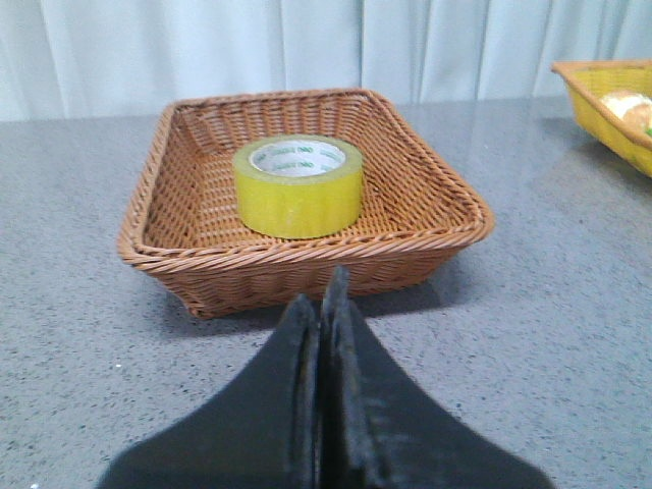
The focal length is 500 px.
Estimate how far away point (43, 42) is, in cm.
66.5
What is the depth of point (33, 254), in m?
0.416
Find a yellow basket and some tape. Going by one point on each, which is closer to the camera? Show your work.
Yellow basket: pixel (596, 121), depth ≈ 56.1 cm
Tape: pixel (297, 180), depth ≈ 38.2 cm
Depths: 38.2 < 56.1
Answer: tape
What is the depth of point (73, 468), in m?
0.246
